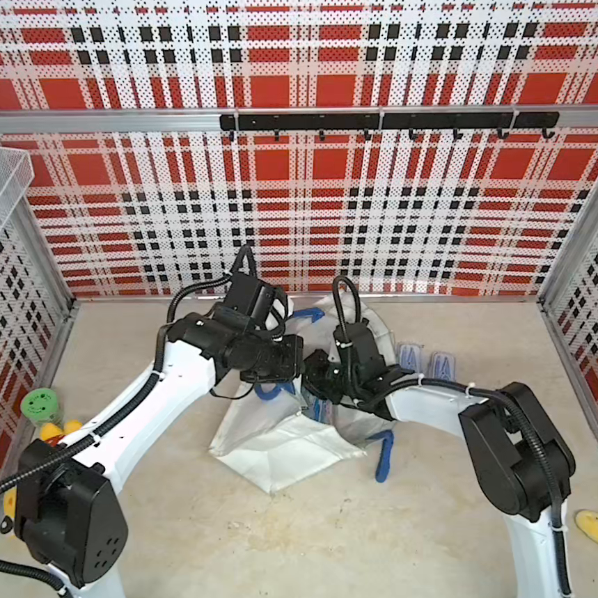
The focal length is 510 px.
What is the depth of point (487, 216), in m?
1.11
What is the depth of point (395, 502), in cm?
91.5
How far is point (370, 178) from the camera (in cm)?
103.7
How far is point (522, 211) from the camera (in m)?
1.09
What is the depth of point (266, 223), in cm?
112.9
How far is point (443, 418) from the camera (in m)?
0.65
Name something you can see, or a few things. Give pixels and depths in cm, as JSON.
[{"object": "black hook rail", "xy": [321, 122], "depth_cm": 88.5}, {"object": "green round toy", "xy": [40, 404], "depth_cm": 99.5}]
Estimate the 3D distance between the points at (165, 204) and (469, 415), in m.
0.78
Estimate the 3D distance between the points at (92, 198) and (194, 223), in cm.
21.3
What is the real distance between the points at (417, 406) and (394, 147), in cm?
54.7
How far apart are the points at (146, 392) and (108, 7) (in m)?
0.65
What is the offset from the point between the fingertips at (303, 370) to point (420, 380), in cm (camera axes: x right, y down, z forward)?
15.5, 0.7, -13.7
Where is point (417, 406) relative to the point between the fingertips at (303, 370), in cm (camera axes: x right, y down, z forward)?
15.0, 4.3, -14.2
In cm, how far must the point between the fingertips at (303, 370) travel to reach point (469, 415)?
31.9
